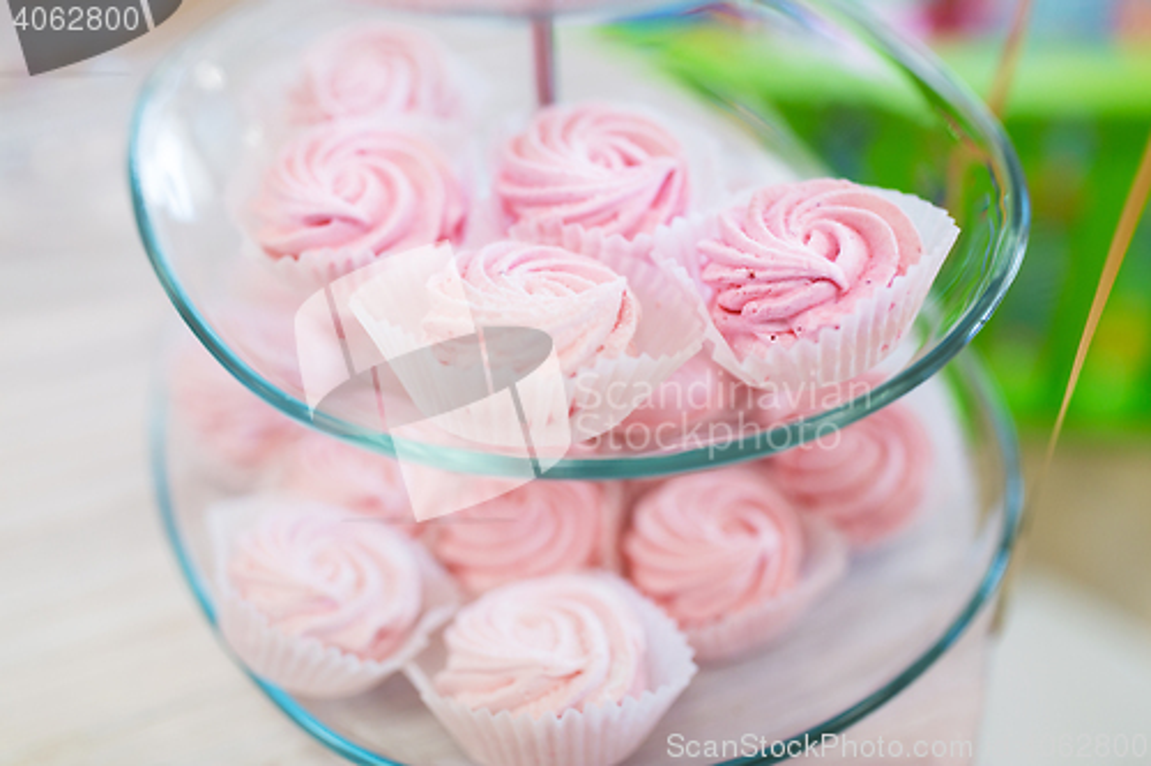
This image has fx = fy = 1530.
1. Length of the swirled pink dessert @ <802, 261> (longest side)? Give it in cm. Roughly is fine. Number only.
5
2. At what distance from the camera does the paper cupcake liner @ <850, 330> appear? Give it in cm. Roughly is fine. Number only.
33
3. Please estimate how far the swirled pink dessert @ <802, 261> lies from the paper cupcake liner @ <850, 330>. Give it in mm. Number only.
19
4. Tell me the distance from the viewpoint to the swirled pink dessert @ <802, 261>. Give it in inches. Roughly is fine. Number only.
13
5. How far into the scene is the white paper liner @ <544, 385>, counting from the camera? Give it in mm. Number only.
320
